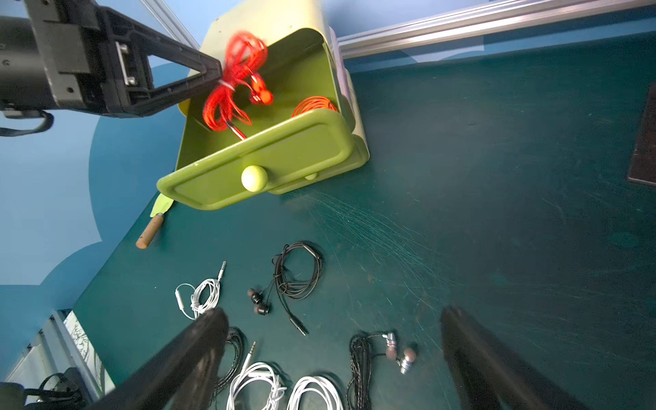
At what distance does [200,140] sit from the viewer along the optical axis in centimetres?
30.0

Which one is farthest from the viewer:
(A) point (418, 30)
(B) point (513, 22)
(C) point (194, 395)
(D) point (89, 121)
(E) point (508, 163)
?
(D) point (89, 121)

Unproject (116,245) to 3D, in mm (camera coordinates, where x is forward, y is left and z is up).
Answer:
(631, 581, -129)

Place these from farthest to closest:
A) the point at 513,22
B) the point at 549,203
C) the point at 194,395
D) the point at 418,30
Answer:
the point at 418,30 > the point at 513,22 > the point at 549,203 > the point at 194,395

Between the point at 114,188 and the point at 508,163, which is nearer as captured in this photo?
the point at 508,163

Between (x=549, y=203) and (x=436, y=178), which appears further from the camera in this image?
(x=436, y=178)

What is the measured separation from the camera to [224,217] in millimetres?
492

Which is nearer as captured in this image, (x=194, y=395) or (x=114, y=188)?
(x=194, y=395)

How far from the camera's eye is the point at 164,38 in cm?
19.8

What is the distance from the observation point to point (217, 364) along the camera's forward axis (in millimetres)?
92

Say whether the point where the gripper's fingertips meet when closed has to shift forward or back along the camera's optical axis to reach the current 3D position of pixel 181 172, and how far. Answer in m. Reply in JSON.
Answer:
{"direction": "forward", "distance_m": 0.119}

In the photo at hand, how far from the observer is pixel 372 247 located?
326 millimetres

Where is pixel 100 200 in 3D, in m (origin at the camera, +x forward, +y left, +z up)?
(0.591, 0.586, -0.014)

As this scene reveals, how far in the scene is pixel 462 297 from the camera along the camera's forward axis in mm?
256

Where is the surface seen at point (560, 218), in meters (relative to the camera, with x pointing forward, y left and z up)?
(0.256, -0.261, -0.025)

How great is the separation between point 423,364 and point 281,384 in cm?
17.0

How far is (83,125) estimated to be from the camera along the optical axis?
54.7cm

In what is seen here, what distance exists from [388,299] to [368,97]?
38.7 cm

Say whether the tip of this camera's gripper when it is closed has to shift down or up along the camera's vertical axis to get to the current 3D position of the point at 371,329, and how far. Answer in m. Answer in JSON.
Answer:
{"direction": "down", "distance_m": 0.099}

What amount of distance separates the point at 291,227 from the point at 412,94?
332mm

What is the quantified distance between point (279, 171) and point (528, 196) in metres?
0.298

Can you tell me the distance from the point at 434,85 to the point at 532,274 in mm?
337

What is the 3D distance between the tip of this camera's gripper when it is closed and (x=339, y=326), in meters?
0.222

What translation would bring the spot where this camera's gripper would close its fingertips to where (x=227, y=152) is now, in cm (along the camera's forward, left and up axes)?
(10.6, 8.8, 8.5)

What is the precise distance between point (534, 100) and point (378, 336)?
0.383 meters

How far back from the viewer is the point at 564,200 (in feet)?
0.862

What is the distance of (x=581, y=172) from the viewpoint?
0.270 meters
